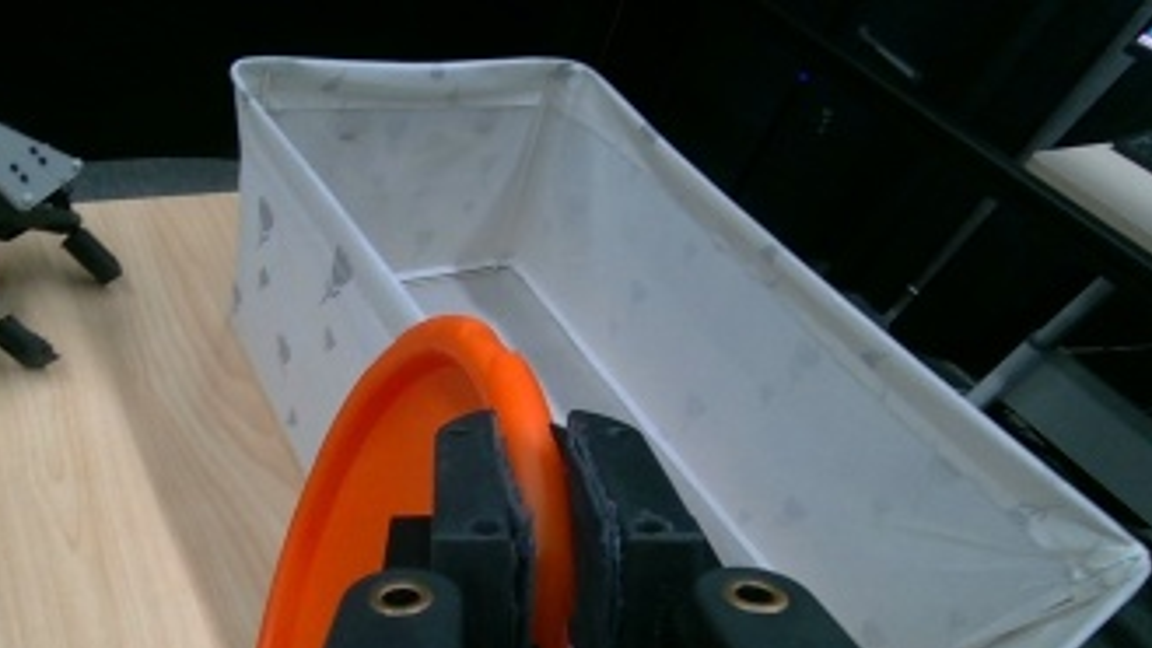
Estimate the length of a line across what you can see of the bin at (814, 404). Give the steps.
True span ≈ 50.1 cm
Edges: (240, 187), (1136, 539)
Span in pixels = √((1136 - 240)² + (539 - 187)²) = 963 px
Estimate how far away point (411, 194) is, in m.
0.58
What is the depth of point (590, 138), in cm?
58.0
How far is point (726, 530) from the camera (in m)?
0.55
